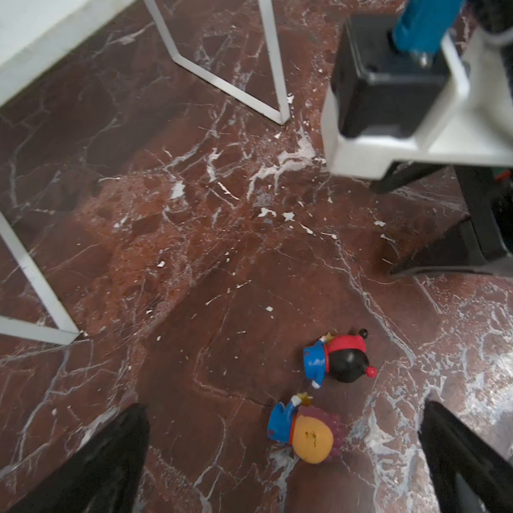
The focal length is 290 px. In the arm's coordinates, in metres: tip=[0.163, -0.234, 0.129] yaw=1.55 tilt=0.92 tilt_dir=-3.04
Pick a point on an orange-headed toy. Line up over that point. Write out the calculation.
Orange-headed toy: pixel (313, 436)
Where the gripper would land: (307, 412)
Gap right in the picture ≈ 0.004 m
Gap up in the picture ≈ -0.012 m
Picture right, in the arm's axes = (cos(yaw), sin(yaw)) = (cos(1.55), sin(1.55)) = (0.021, 1.000)
Picture up, in the arm's axes = (-sin(yaw), cos(yaw)) = (-1.000, 0.021)
Move = gap right × picture right + gap up × picture up = 0.004 × (0.021, 1.000) + (-0.012) × (-1.000, 0.021) = (0.012, 0.004) m
Goal = tip + move = (0.163, -0.234) + (0.012, 0.004) = (0.175, -0.230) m
Length of the move = √(0.012² + 0.004²) = 0.013 m
Lined up to begin with (within 0.02 m)? 0.013 < 0.02, so yes
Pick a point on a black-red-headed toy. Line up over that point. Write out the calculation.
Black-red-headed toy: pixel (344, 361)
Where the gripper would land: (307, 412)
Gap right in the picture ≈ 0.026 m
Gap up in the picture ≈ 0.029 m
Picture right, in the arm's axes = (cos(yaw), sin(yaw)) = (cos(1.55), sin(1.55)) = (0.021, 1.000)
Picture up, in the arm's axes = (-sin(yaw), cos(yaw)) = (-1.000, 0.021)
Move = gap right × picture right + gap up × picture up = 0.026 × (0.021, 1.000) + 0.029 × (-1.000, 0.021) = (-0.028, 0.027) m
Goal = tip + move = (0.163, -0.234) + (-0.028, 0.027) = (0.135, -0.207) m
Length of the move = √((-0.028)² + 0.027²) = 0.039 m
Lined up to begin with (within 0.02 m)? 0.039 ≥ 0.02, so no
